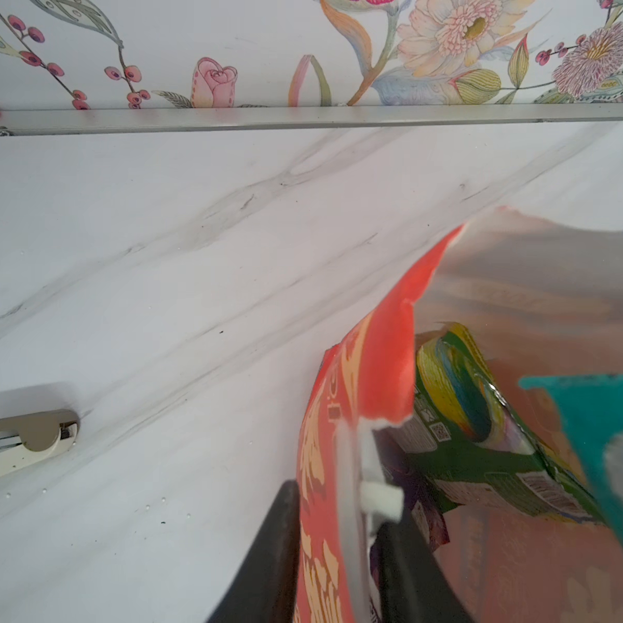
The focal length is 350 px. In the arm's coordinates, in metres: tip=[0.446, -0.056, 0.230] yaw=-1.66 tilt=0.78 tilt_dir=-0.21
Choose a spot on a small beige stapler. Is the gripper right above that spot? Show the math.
Small beige stapler: at (48, 431)
Spot straight below the gripper: (339, 501)
Offset right in the image ≈ -0.194 m
Offset up in the image ≈ 0.013 m
Image right, in the arm's axes = (cos(yaw), sin(yaw)) = (cos(-1.66), sin(-1.66)) = (-0.089, -0.996)
Image up, in the arm's axes = (-sin(yaw), cos(yaw)) = (0.996, -0.089)
Move = offset right × image right + offset up × image up = -0.194 × (-0.089, -0.996) + 0.013 × (0.996, -0.089) = (0.030, 0.192) m
Goal = tip + move = (0.446, -0.056) + (0.030, 0.192) = (0.476, 0.136) m
Length of the move = √(0.030² + 0.192²) = 0.194 m
Lined up (within 0.02 m)? 0.194 ≥ 0.02, so no
